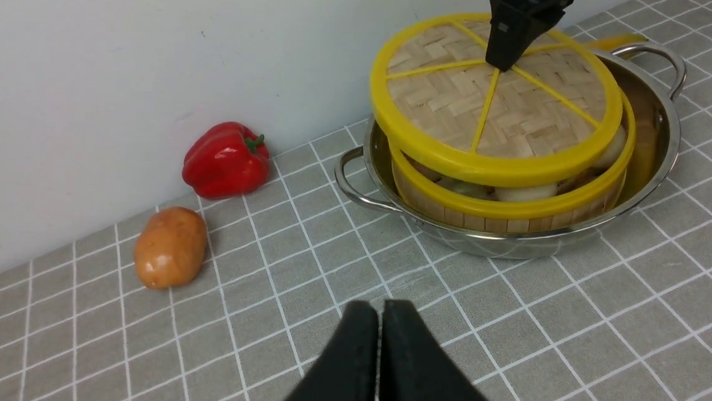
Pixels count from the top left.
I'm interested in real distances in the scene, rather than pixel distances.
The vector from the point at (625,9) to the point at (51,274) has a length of 78cm.
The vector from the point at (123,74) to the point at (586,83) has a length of 43cm.
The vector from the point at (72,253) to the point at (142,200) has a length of 9cm.
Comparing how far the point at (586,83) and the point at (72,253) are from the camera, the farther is the point at (72,253).
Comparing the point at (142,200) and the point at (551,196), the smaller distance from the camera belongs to the point at (551,196).
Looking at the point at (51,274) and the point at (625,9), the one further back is the point at (625,9).
